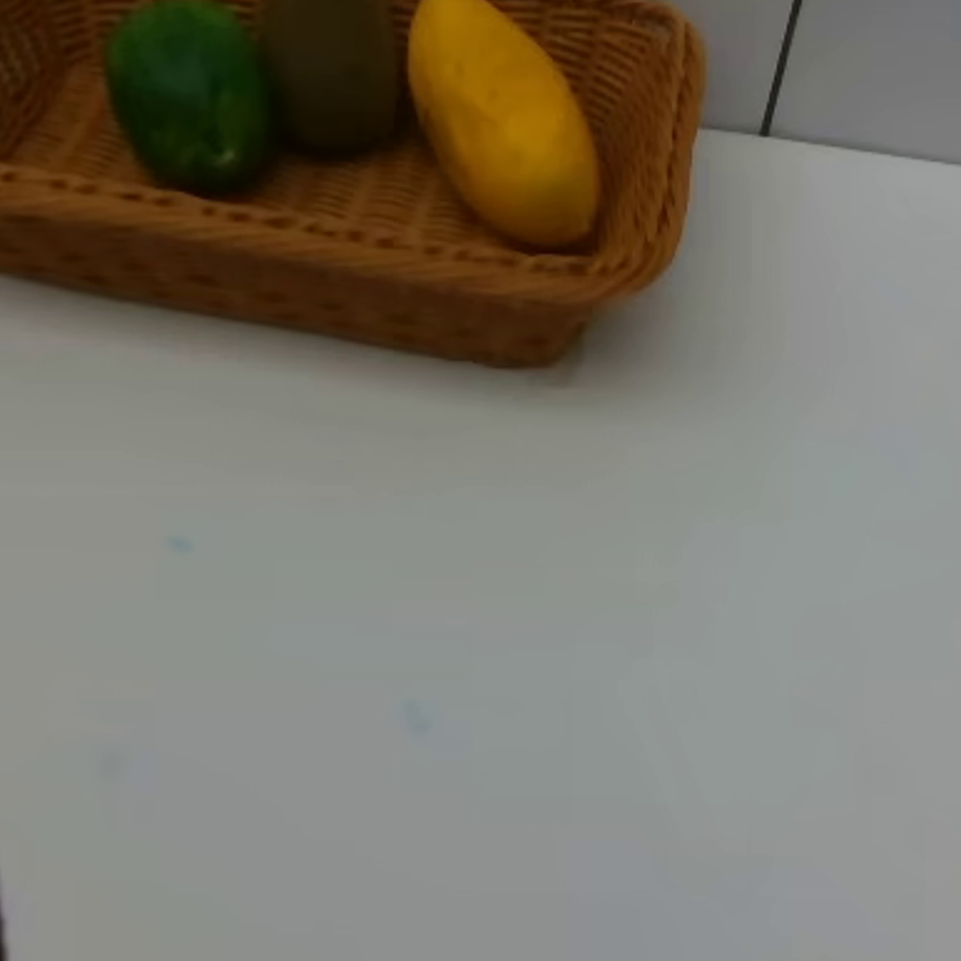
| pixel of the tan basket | (300, 295) |
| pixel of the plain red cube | plain red cube not visible |
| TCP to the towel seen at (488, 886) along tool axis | towel not visible |
